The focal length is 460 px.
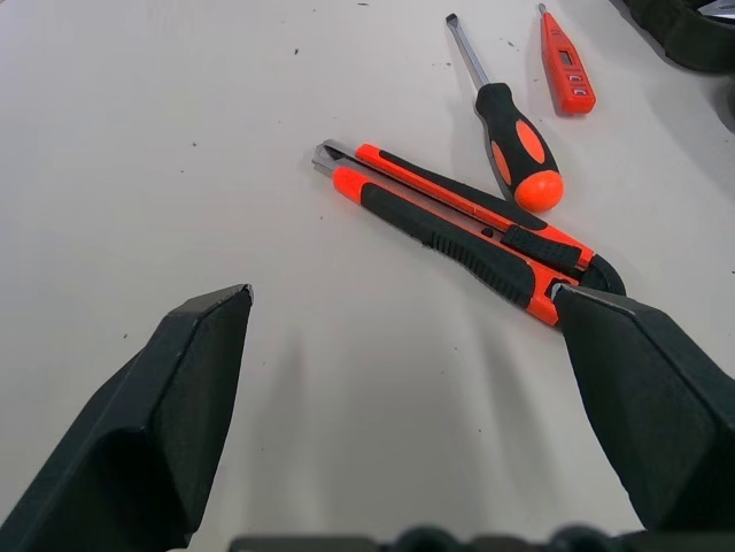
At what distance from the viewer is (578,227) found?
0.21 m

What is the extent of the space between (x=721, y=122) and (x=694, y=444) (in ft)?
0.82

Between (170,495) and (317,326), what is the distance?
119mm

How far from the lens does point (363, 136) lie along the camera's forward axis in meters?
0.24

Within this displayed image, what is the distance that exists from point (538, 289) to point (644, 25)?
223 millimetres

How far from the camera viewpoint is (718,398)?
6.0cm

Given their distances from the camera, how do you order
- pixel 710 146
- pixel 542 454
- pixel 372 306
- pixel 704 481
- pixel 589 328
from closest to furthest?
1. pixel 704 481
2. pixel 589 328
3. pixel 542 454
4. pixel 372 306
5. pixel 710 146

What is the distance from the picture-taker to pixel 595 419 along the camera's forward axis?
0.09 metres

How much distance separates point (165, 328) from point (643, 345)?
0.08 meters

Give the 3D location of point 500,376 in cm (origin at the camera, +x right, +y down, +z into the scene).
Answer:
(5.1, 3.7, 17.2)

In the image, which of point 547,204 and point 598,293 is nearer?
point 598,293

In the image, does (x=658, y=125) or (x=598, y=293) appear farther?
(x=658, y=125)

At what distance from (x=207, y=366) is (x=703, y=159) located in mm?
258

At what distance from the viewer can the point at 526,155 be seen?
8.10 inches

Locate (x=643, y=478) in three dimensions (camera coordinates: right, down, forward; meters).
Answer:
(0.044, 0.032, 0.071)

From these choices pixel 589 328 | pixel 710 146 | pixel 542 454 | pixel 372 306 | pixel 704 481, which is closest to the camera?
pixel 704 481

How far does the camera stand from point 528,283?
0.18 meters

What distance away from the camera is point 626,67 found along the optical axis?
263mm

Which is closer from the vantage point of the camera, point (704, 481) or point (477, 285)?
point (704, 481)

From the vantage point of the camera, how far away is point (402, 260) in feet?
0.65

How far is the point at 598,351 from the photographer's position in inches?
3.35

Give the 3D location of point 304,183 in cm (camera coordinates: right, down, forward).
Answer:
(-2.9, -4.6, 22.3)

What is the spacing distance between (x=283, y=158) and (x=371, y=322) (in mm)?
103
